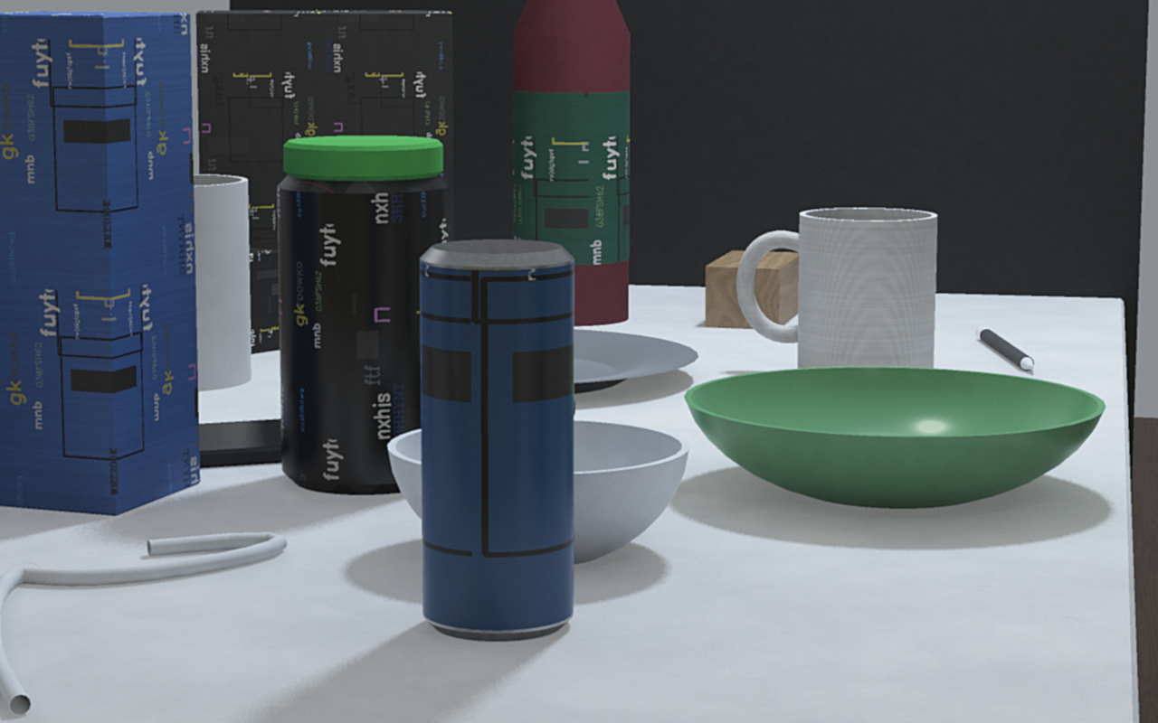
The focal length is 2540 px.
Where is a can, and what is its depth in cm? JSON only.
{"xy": [497, 437], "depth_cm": 85.7}
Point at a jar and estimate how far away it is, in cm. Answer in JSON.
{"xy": [353, 303], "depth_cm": 109.4}
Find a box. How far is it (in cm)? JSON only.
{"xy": [97, 261], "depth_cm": 105.4}
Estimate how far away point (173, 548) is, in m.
0.997
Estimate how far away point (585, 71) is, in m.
1.612
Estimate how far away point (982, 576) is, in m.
0.967
